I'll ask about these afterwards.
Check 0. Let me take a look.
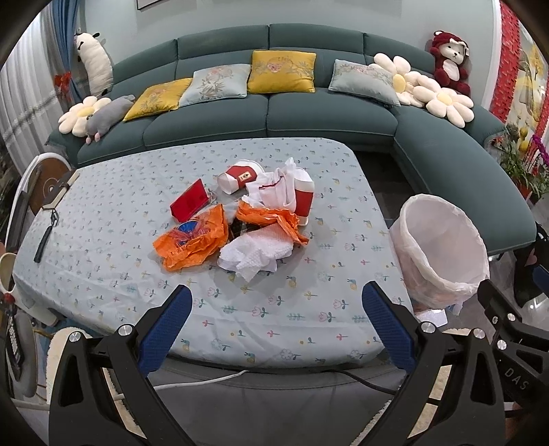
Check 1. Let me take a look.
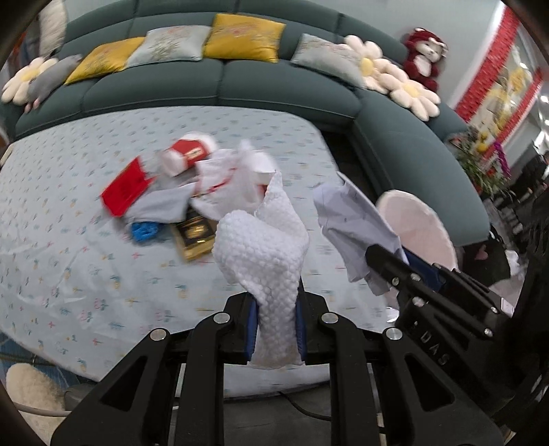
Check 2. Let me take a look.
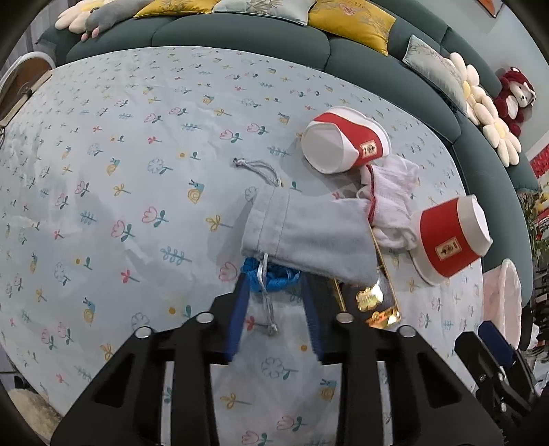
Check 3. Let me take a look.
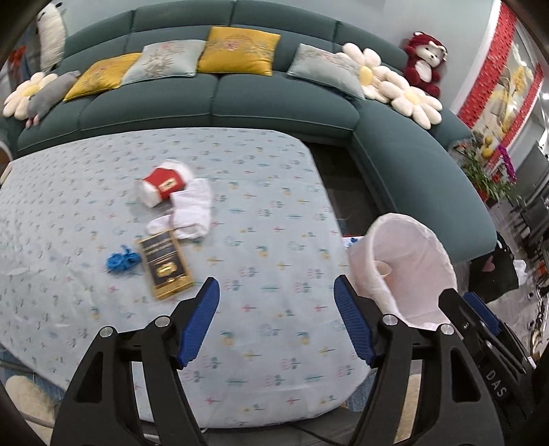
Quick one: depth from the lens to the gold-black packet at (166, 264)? 252mm
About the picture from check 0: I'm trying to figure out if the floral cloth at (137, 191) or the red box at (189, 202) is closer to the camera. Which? the red box
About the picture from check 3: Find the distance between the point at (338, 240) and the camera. 344mm
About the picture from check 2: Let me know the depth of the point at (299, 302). 147mm
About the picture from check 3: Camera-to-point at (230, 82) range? 815mm
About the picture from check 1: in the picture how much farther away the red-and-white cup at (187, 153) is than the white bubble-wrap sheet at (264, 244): 208mm
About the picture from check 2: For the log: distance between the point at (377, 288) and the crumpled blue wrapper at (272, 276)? 88mm
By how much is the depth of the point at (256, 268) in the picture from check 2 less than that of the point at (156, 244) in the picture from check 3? 128mm
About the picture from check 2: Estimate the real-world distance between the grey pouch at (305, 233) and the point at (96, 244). 166mm
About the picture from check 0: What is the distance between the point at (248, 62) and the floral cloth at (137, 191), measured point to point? 1212mm
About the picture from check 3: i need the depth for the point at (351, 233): 943mm
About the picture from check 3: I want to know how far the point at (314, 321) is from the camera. 259mm
